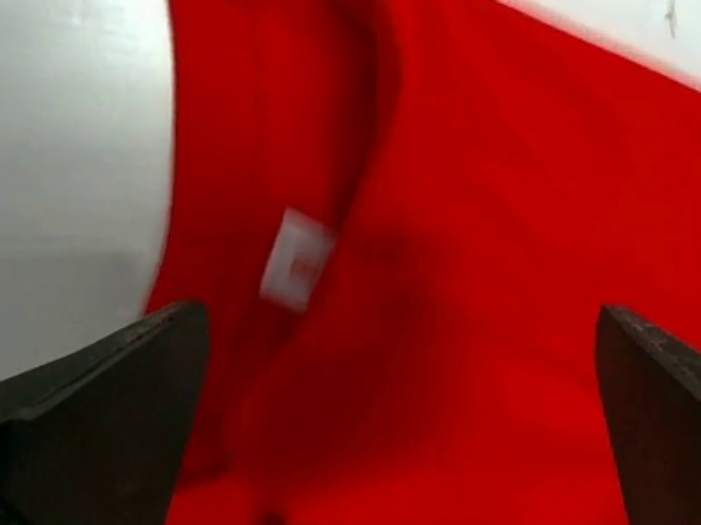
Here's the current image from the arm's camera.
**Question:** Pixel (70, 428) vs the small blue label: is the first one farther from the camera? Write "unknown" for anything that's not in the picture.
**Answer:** unknown

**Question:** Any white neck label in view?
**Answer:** Yep.

